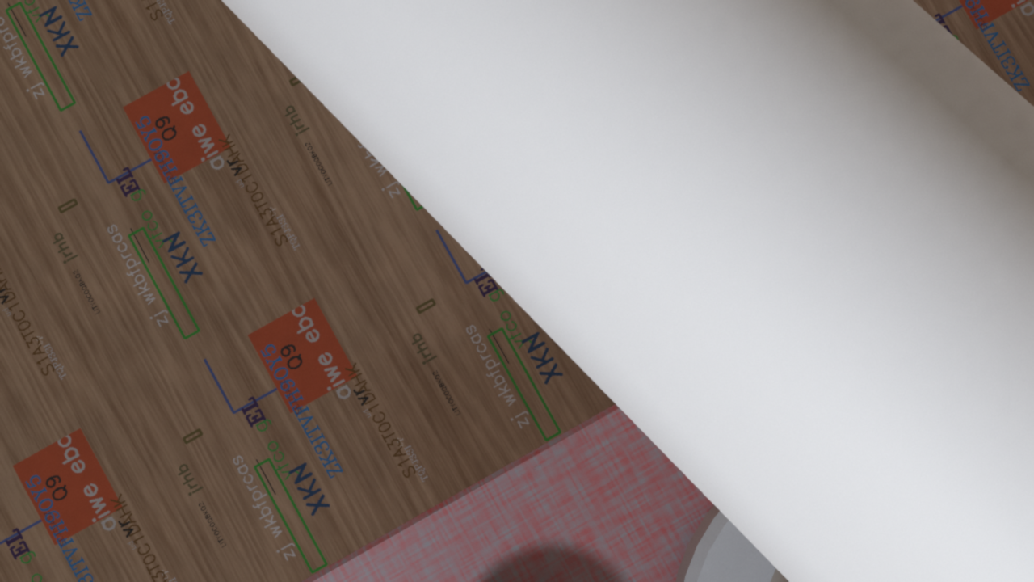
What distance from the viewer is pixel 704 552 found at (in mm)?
597

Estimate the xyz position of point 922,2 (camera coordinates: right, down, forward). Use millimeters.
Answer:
(363, -258, 1512)

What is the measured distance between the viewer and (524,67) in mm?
243

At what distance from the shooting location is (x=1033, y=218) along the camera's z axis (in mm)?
229

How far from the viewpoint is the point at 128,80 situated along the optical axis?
1.504m

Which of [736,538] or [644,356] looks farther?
[736,538]

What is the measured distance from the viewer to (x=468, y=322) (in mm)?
1484

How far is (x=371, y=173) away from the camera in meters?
1.497

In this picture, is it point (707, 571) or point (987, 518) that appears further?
point (707, 571)

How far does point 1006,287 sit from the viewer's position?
0.223m

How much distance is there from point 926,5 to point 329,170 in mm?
553

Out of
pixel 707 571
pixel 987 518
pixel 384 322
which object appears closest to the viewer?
pixel 987 518

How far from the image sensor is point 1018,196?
230mm

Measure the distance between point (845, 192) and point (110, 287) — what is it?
1.320 m

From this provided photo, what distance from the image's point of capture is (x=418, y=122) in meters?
0.257

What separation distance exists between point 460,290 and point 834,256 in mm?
1263

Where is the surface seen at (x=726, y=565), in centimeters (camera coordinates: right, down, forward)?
(7.4, 9.6, 59.5)

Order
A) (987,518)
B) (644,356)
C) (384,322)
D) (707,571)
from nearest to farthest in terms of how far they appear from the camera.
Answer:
(987,518) → (644,356) → (707,571) → (384,322)

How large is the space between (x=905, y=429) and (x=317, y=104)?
1.312 m

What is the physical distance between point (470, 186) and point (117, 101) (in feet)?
4.277

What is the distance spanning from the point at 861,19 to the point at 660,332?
2.08 inches

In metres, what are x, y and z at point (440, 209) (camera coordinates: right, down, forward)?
(-0.012, -0.013, 0.270)

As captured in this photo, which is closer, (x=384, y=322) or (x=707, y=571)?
(x=707, y=571)
